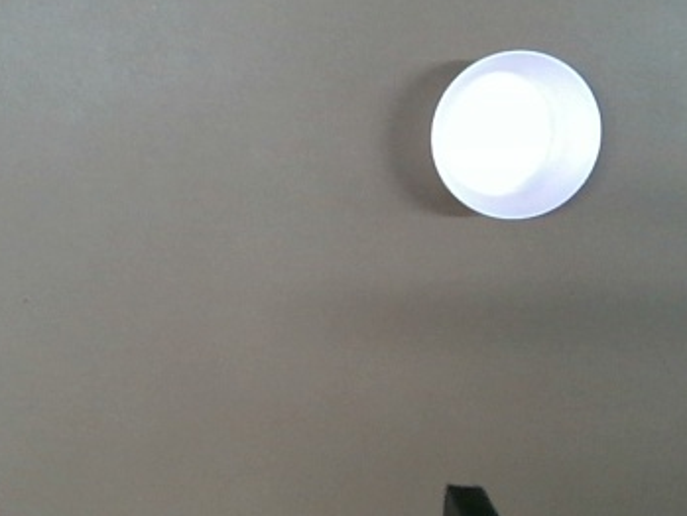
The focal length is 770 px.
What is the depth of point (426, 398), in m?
0.623
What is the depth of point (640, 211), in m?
0.591
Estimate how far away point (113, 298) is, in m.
0.623
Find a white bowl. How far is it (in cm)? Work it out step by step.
Pixel: (516, 134)
Opposite edges: (455, 196), (577, 73)
Span in the image = sqrt((577 - 455)^2 + (196 - 73)^2) = 173 px
Physical span: about 12.2 cm
Distance from the camera = focal length * physical span / span in the image = 770 * 12.2 / 173 = 54.3 cm
